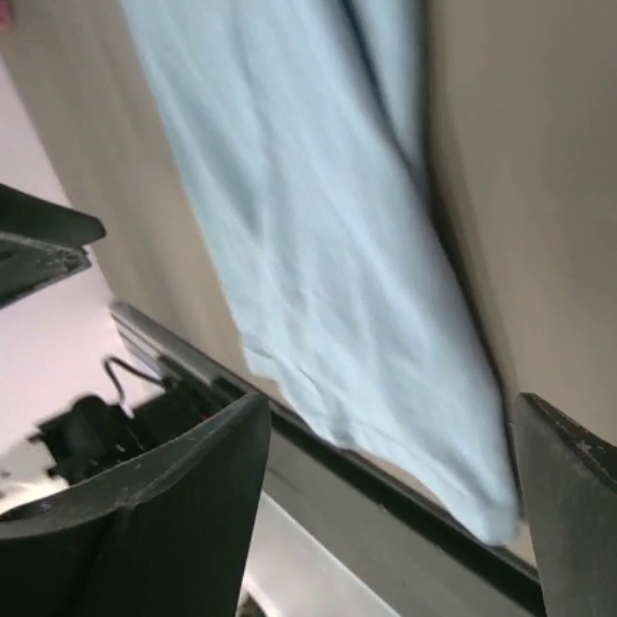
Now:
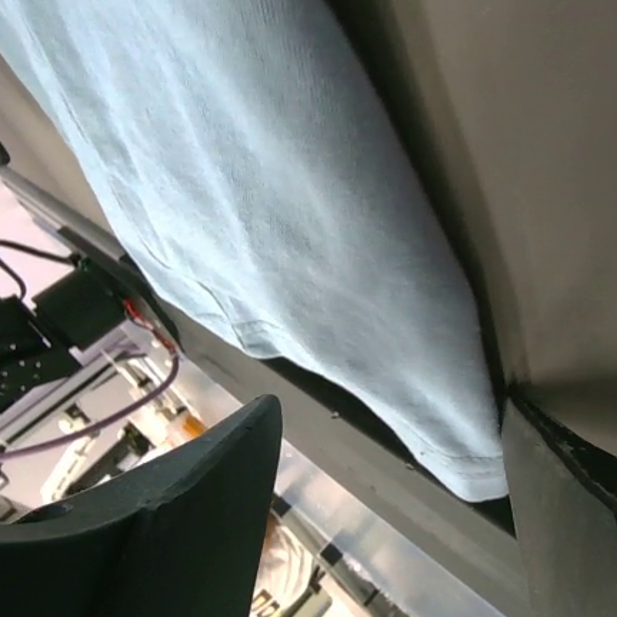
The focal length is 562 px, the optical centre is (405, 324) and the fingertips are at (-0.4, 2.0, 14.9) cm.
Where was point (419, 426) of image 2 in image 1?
[459, 481]
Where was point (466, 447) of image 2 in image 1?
[490, 496]
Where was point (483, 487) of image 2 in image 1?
[498, 531]
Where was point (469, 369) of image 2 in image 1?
[492, 435]
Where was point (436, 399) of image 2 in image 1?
[473, 458]
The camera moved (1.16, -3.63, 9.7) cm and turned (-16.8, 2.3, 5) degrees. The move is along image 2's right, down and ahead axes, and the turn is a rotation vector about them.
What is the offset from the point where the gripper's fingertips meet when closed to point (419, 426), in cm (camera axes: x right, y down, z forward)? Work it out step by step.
Same point in image 1: (459, 481)
Lens distortion: small
Without the rotation = (459, 481) rotated by (16.8, -2.3, -5) degrees = (441, 308)
Disparity in y = 308 - 426 = -118 px
Pixels from centre = 308 - 324 = -16 px
Depth = (focal length * move down - pixels from centre * move ahead) / disparity = (562 * (-3.63) - (-16) * 9.7) / (-118) = (-2040.06 - (-155.2)) / (-118) = -1884.86 / (-118) = 16.0 cm
Right of the camera = (x - centre x) * depth / focal length = (419 - 405) * 16.0 / 562 = 0.4 cm
Down from the camera = (y - centre y) * depth / focal length = (426 - 324) * 16.0 / 562 = 2.9 cm
Offset = (right, down, depth) - fingertips = (0.4, 2.9, 16.0) - (-0.4, 2.0, 14.9) = (0.8, 0.9, 1.1) cm
Between the fingers? maybe
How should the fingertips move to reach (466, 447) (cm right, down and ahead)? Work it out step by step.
Same point in image 1: (490, 496)
Lens distortion: small
Without the rotation = (490, 496) rotated by (16.8, -2.3, -5) degrees = (471, 319)
Disparity in y = 319 - 447 = -128 px
Pixels from centre = 319 - 324 = -5 px
Depth = (focal length * move down - pixels from centre * move ahead) / disparity = (562 * (-3.63) - (-5) * 9.7) / (-128) = (-2040.06 - (-48.5)) / (-128) = -1991.56 / (-128) = 15.6 cm
Right of the camera = (x - centre x) * depth / focal length = (466 - 405) * 15.6 / 562 = 1.7 cm
Down from the camera = (y - centre y) * depth / focal length = (447 - 324) * 15.6 / 562 = 3.4 cm
Offset = (right, down, depth) - fingertips = (1.7, 3.4, 15.6) - (-0.4, 2.0, 14.9) = (2.1, 1.4, 0.7) cm
Between the fingers? maybe
